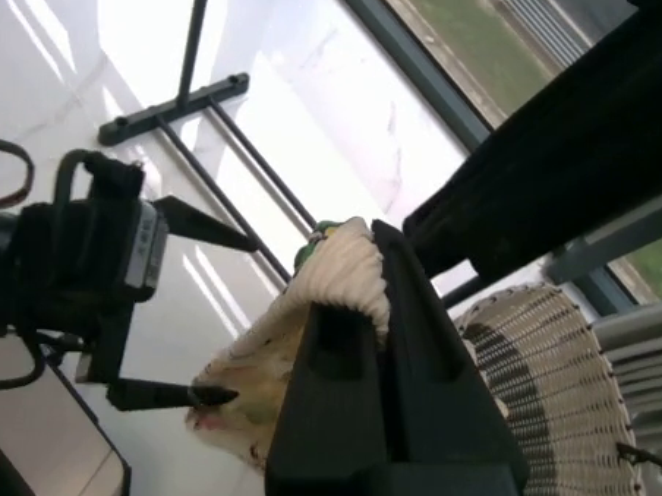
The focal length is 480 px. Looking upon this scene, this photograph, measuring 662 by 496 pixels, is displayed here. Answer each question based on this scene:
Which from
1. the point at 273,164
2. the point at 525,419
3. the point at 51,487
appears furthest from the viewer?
the point at 273,164

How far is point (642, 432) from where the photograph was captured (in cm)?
113.4

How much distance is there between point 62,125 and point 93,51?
0.739ft

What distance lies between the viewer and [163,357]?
0.838 metres

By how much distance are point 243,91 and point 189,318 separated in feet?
2.034

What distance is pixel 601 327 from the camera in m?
1.190

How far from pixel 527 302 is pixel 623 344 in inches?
22.40

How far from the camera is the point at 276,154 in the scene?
1156mm

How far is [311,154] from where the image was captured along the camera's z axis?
1197 millimetres

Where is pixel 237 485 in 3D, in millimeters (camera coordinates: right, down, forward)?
(-161, 411, 814)

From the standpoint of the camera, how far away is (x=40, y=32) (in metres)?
1.024

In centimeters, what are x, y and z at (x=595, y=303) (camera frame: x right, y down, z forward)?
(71.2, 15.0, 127.7)

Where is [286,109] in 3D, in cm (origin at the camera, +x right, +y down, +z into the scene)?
(-11.6, -36.2, 123.0)

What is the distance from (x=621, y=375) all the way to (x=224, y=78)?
1.216 metres

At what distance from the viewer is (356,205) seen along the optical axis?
119.6cm

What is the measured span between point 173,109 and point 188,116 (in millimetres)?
49

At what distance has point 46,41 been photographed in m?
1.020

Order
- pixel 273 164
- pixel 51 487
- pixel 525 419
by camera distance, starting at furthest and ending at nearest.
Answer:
1. pixel 273 164
2. pixel 525 419
3. pixel 51 487

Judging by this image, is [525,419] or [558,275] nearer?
[525,419]

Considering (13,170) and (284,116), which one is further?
(284,116)

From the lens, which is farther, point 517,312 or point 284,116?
point 284,116

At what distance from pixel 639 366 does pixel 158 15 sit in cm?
145.1

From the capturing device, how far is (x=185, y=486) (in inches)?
30.75
